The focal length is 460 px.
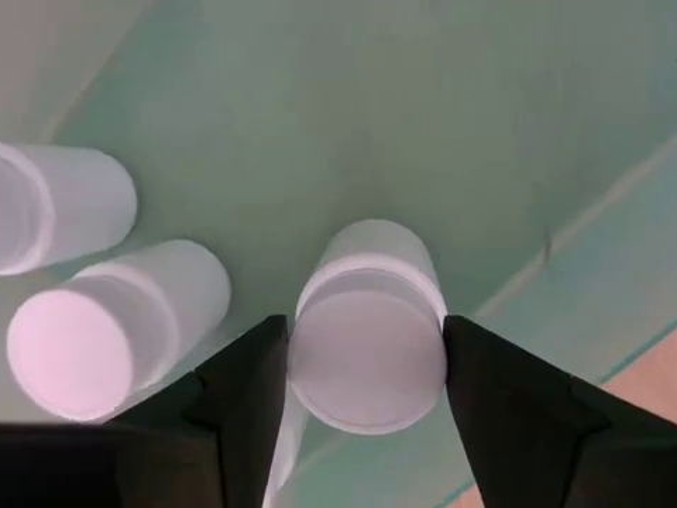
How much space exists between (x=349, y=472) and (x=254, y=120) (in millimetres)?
143

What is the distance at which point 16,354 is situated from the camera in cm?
10.8

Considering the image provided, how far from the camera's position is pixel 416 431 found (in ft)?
0.591

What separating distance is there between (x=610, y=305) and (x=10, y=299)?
0.236 metres

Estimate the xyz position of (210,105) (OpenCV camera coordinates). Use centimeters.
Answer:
(-4.7, -5.5, 16.6)

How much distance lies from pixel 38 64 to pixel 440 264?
0.170m

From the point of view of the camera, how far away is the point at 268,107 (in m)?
0.164

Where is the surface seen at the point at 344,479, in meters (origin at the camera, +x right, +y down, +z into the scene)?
(0.002, 0.092, 0.185)

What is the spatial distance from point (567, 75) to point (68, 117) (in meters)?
0.181

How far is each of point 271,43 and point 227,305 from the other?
0.318 ft

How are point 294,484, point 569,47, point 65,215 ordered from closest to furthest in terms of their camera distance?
point 65,215, point 569,47, point 294,484

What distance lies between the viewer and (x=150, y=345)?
0.116 m

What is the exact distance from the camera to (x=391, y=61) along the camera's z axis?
0.159m

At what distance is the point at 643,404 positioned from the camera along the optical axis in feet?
0.565

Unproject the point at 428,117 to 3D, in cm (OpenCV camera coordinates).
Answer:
(3.1, -4.7, 16.1)

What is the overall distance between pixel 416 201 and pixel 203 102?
0.086m

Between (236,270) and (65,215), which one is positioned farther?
(236,270)

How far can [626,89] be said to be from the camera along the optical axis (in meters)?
0.156

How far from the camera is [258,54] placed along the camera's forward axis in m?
0.162

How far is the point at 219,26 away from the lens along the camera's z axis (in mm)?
161

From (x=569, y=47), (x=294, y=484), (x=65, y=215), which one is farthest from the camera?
(x=294, y=484)

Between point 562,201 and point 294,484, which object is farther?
point 294,484
